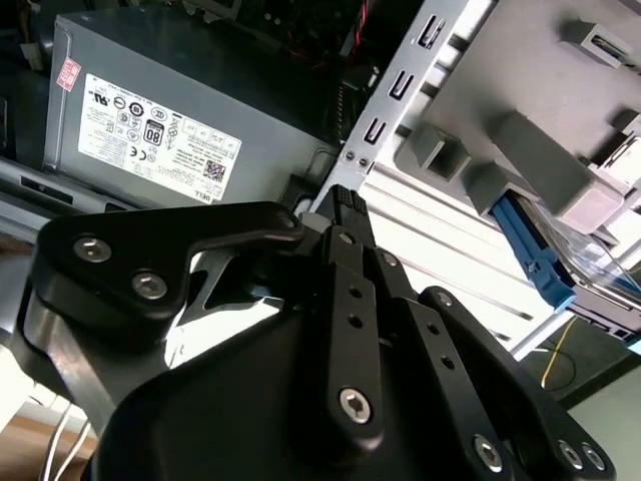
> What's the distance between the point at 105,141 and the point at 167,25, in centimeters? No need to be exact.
8
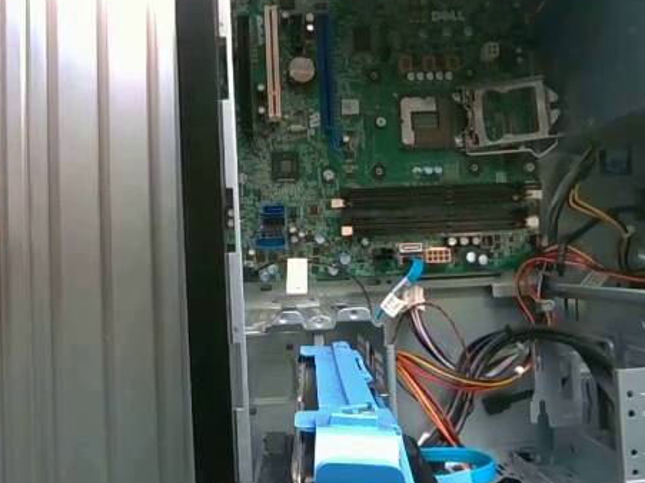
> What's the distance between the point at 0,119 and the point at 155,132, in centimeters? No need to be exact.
12
